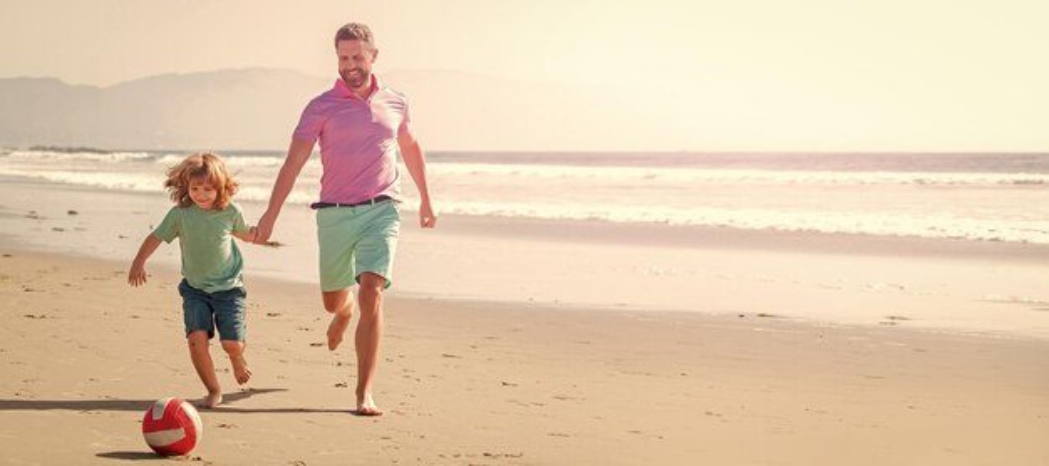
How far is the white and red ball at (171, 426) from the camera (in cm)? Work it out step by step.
Endpoints: (141, 426), (203, 426)
Physical size ~ 25.8 cm
Size in pixels = 203 - 141 = 62 px
Focal length ~ 1250 px
Depth = focal length * physical size / size in pixels = 1250 * 25.8 / 62 = 520.2 cm
